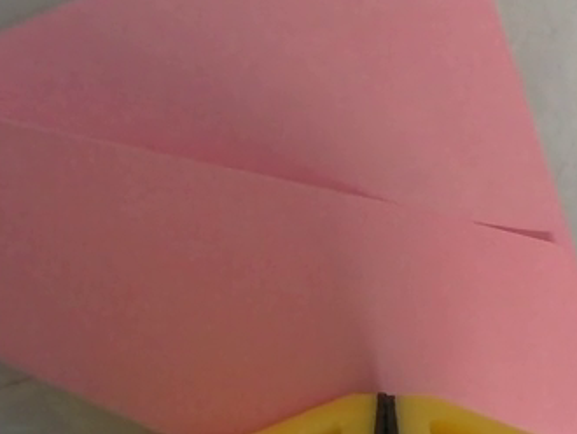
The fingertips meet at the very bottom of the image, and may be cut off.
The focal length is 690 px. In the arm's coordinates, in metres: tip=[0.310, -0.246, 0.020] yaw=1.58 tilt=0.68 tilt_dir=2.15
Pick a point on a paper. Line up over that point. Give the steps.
Paper: at (201, 195)
Spot straight below the gripper: (375, 423)
Offset right in the picture ≈ -0.024 m
Offset up in the picture ≈ 0.033 m
Picture right, in the arm's axes = (cos(yaw), sin(yaw)) = (cos(1.58), sin(1.58)) = (-0.009, 1.000)
Picture up, in the arm's axes = (-sin(yaw), cos(yaw)) = (-1.000, -0.009)
Move = offset right × picture right + offset up × picture up = -0.024 × (-0.009, 1.000) + 0.033 × (-1.000, -0.009) = (-0.033, -0.024) m
New position = tip + move = (0.310, -0.246) + (-0.033, -0.024) = (0.277, -0.270) m
Length of the move = √((-0.033)² + (-0.024)²) = 0.041 m
Lined up before moving (within 0.02 m)? 0.041 ≥ 0.02, so no
